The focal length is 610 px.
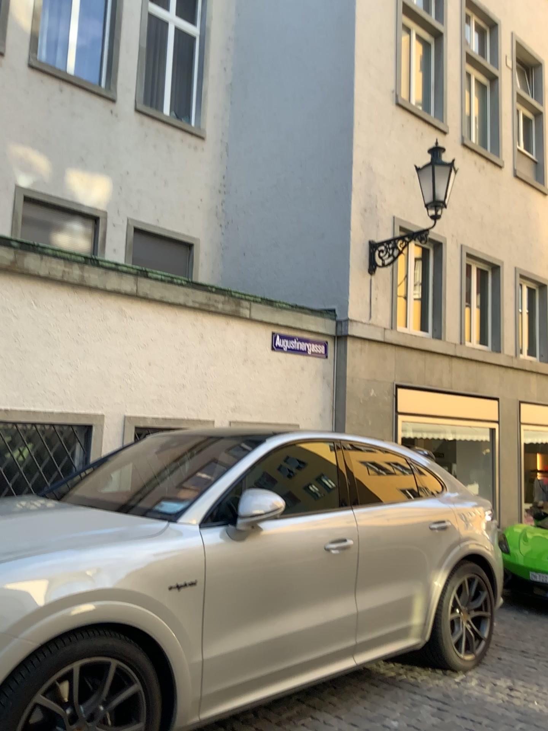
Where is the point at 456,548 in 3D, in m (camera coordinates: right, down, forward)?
(1.29, 1.34, 4.26)

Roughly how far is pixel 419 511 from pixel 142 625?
217 cm

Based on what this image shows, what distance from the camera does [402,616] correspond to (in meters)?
3.80

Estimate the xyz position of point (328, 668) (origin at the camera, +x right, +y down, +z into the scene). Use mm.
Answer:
(301, 1687, 3299)

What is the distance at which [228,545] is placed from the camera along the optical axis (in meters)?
2.93

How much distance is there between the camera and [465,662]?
4.19 meters

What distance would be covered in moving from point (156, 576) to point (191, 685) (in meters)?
0.53

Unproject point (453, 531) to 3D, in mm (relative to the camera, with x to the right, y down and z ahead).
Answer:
(1260, 1208, 4227)

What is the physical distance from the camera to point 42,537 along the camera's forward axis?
2.65 meters

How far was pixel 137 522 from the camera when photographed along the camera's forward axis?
2.91 metres

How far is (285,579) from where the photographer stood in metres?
3.15

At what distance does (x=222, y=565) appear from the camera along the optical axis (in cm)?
288

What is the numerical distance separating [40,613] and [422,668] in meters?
2.93

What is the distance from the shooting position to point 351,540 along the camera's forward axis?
3.53m

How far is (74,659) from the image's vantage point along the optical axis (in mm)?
2330
